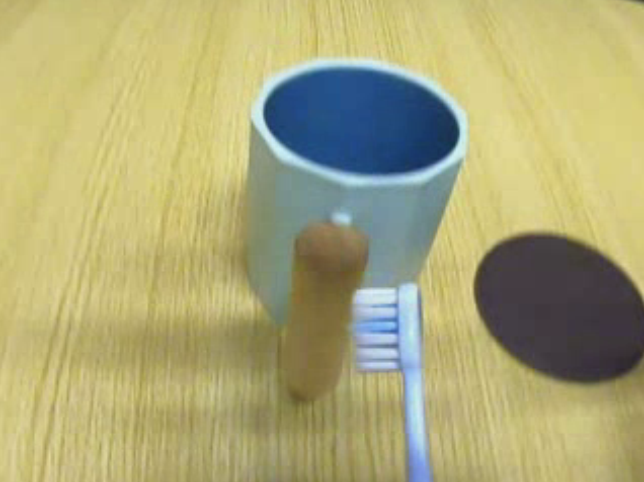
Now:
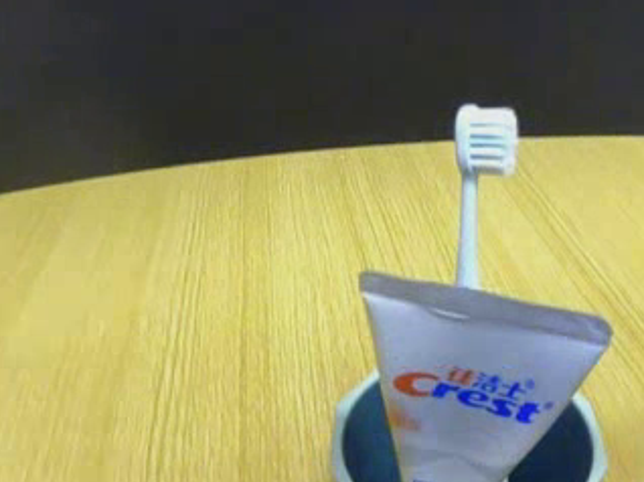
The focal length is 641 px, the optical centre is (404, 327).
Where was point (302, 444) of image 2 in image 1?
[230, 176]
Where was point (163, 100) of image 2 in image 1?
out of view
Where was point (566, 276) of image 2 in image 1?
[491, 74]
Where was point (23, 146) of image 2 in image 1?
out of view
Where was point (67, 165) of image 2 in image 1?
out of view
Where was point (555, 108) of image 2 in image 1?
out of view
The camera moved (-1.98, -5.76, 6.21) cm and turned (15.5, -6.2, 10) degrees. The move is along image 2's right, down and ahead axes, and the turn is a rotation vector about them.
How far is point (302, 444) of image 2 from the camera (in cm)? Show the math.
In image 1: (230, 176)
Lens distortion: too large to triangulate
Depth by eye ≈ 30.3 cm
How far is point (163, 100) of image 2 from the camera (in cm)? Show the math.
In image 1: out of view, so can't triangulate
Depth by eye ≈ 47.5 cm
